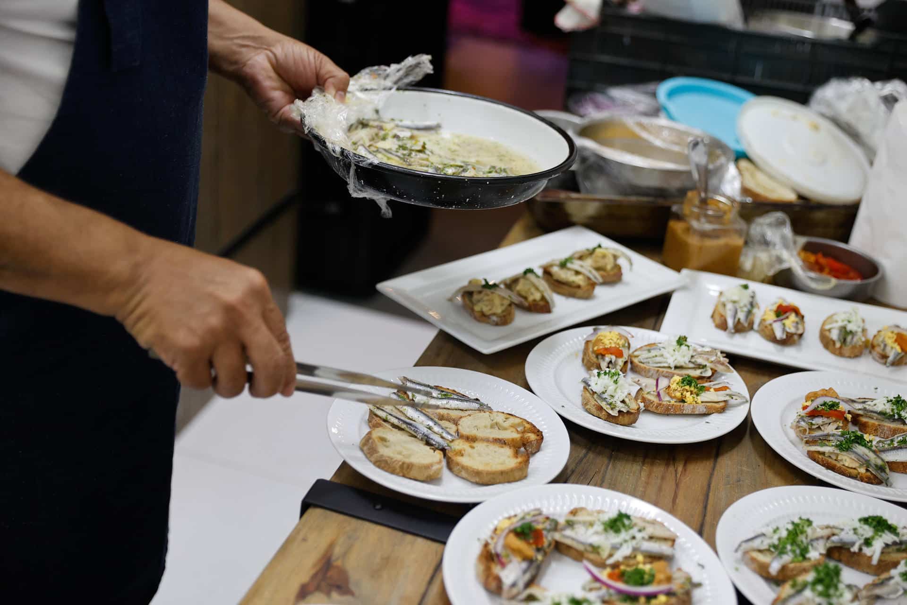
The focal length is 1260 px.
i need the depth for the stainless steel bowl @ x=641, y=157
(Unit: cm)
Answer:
That's 175.4 centimeters.
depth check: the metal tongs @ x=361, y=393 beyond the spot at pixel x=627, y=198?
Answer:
No
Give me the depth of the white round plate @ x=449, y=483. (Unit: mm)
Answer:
The white round plate @ x=449, y=483 sits about 1135 millimeters away.
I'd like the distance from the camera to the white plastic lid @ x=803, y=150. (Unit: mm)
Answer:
About 1792 millimeters.
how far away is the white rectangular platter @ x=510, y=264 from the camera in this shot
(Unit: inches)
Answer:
Around 59.6 inches.
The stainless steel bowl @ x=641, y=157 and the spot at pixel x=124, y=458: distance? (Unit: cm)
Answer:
The distance is about 84.6 centimeters.
